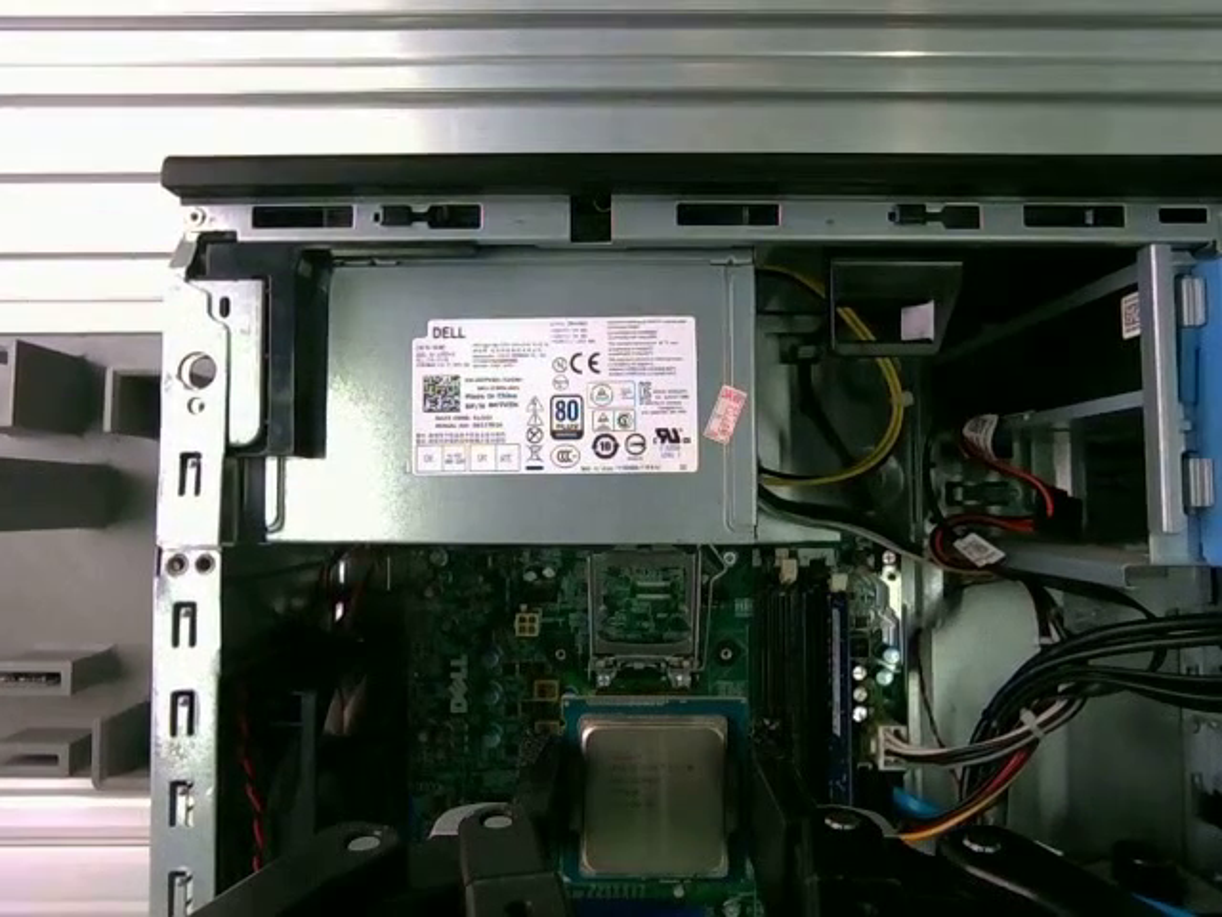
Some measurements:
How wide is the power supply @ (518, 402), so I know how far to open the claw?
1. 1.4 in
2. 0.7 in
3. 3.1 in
3. 3.1 in

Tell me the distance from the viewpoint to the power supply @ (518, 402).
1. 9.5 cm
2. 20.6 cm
2. 20.6 cm

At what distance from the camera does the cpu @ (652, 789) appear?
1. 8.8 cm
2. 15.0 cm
2. 15.0 cm

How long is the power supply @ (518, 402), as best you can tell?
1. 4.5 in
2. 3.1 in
1. 4.5 in

